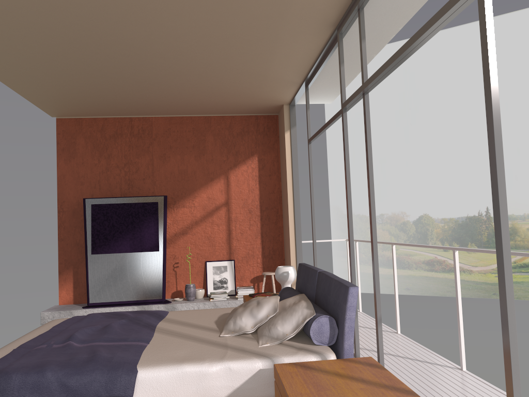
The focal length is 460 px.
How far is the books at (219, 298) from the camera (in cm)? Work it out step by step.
Edge pixels: (209, 298), (228, 297)
Physical span ≈ 28.6 cm
Span in pixels = √((228 - 209)² + (298 - 297)²) = 19 px
Distance from the camera = focal length · physical span / span in pixels = 460 · 28.6 / 19 = 692.4 cm
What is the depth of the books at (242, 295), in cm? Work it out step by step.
Edge pixels: (237, 292), (248, 295)
Physical span ≈ 16.1 cm
Span in pixels = √((248 - 237)² + (295 - 292)²) = 11 px
Distance from the camera = focal length · physical span / span in pixels = 460 · 16.1 / 11 = 673.3 cm
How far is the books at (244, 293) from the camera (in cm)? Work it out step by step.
Edge pixels: (237, 292), (253, 292)
Physical span ≈ 24.1 cm
Span in pixels = 253 - 237 = 16 px
Distance from the camera = focal length · physical span / span in pixels = 460 · 24.1 / 16 = 692.9 cm
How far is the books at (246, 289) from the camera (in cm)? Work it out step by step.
Edge pixels: (237, 290), (254, 289)
Physical span ≈ 26.2 cm
Span in pixels = √((254 - 237)² + (290 - 289)²) = 17 px
Distance from the camera = focal length · physical span / span in pixels = 460 · 26.2 / 17 = 708.9 cm
